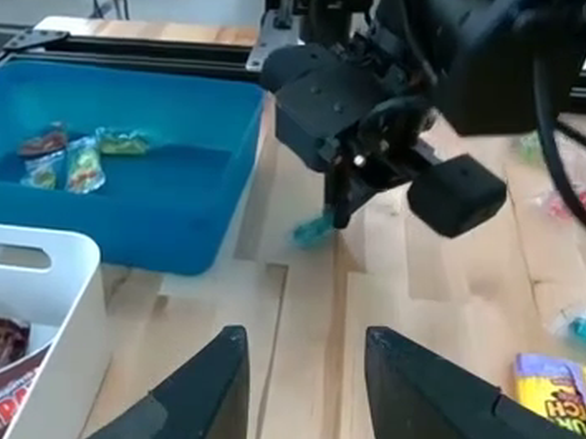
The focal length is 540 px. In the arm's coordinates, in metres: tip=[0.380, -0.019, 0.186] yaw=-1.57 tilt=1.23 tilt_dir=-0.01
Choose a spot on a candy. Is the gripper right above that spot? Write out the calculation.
Candy: pixel (315, 229)
Going straight down, the gripper lands: below the image
Gap right in the image ~ 0.037 m
Gap up in the image ~ 0.267 m
Image right, in the arm's axes = (cos(yaw), sin(yaw)) = (cos(-1.57), sin(-1.57)) = (0.001, -1.000)
Image up, in the arm's axes = (-sin(yaw), cos(yaw)) = (1.000, 0.001)
Move = gap right * image right + gap up * image up = 0.037 * (0.001, -1.000) + 0.267 * (1.000, 0.001) = (0.267, -0.037) m
Goal = tip + move = (0.380, -0.019) + (0.267, -0.037) = (0.647, -0.056) m
Distance to move = sqrt(0.267**2 + (-0.037)**2) = 0.270 m
Lined up (within 0.02 m)? 0.270 >= 0.02, so no
